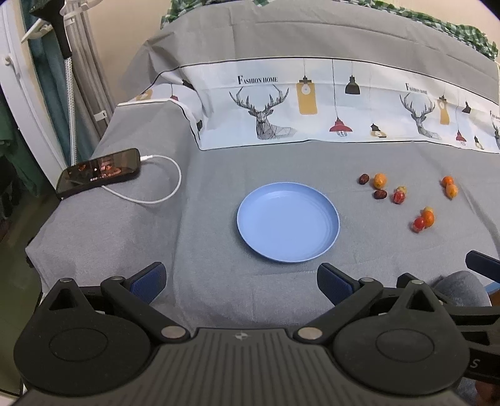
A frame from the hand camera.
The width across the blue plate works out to 200mm.
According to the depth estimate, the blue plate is 455mm from the camera.
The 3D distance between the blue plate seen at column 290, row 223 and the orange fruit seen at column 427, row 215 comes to 325mm.
